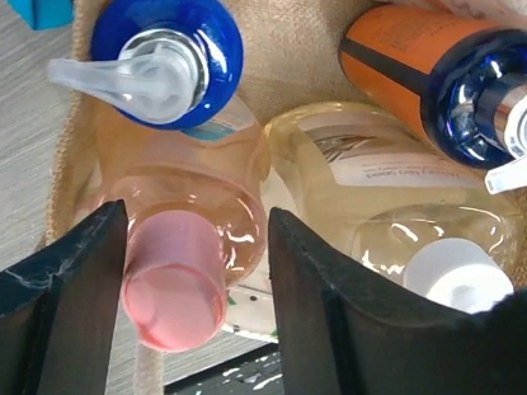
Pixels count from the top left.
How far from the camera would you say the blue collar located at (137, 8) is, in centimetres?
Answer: about 17.1 cm
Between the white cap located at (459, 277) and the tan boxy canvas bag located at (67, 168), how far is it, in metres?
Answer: about 0.139 m
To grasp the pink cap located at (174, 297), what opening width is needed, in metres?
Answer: about 0.027 m
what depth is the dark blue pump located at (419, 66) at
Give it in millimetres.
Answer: about 203 mm
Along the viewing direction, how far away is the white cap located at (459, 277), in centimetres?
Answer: about 16.1 cm
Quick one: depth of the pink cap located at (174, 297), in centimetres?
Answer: about 13.4 cm
